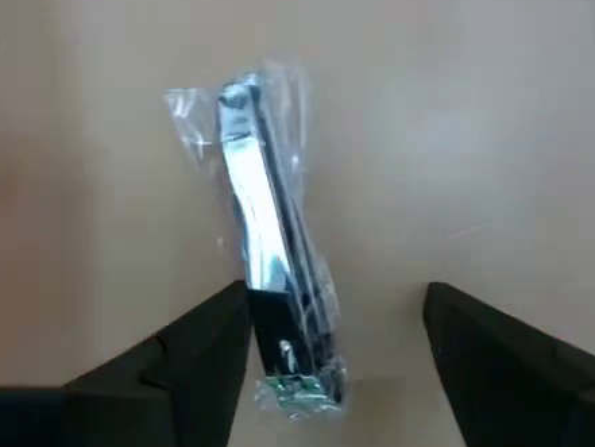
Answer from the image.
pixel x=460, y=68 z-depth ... 10.2 centimeters.
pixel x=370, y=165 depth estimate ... 10.3 centimeters.
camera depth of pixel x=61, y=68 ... 10.0 centimeters.
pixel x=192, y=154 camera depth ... 10.1 centimeters.
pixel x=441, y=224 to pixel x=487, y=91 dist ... 3.3 centimeters.
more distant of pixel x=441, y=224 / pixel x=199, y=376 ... Pixel x=441, y=224.
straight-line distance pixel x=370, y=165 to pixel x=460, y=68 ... 3.1 centimeters.
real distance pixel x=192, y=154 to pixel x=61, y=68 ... 3.6 centimeters.
